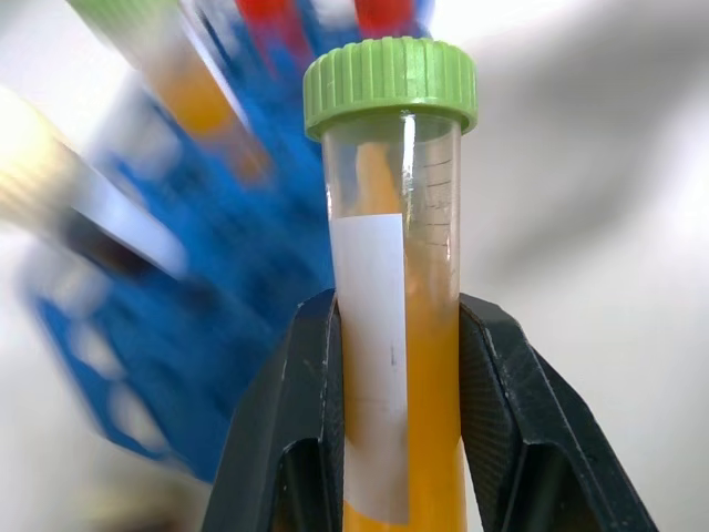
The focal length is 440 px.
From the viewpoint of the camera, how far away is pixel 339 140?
8.0 centimetres

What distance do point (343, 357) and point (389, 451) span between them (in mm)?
19

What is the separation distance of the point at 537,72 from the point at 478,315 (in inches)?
7.59

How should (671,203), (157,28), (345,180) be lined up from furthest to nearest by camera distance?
1. (671,203)
2. (157,28)
3. (345,180)

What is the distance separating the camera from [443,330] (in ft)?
0.263

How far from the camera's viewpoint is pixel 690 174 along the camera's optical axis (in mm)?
191

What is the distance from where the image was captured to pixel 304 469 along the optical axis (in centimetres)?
5.9

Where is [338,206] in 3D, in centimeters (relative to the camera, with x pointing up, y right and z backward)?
(1.1, -0.3, -8.2)

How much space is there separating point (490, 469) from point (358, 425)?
0.025m

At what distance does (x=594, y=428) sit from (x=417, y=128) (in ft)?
0.177

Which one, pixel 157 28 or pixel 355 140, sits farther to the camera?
pixel 157 28

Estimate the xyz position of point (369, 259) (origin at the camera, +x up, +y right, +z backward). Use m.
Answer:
(0.001, 0.003, -0.078)

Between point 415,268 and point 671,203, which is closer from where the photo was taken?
point 415,268

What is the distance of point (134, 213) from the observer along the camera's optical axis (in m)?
0.157

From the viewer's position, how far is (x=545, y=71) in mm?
222

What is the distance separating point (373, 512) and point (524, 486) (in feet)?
0.115

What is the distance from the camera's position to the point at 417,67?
7.3 centimetres

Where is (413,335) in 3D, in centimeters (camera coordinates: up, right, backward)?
(-1.2, 1.0, -7.8)

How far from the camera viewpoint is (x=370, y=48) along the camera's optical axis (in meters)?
0.073

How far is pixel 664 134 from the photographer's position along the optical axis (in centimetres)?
19.9

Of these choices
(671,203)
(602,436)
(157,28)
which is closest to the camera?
(602,436)

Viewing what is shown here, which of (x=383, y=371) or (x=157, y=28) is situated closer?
(x=383, y=371)

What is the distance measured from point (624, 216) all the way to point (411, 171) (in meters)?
0.155
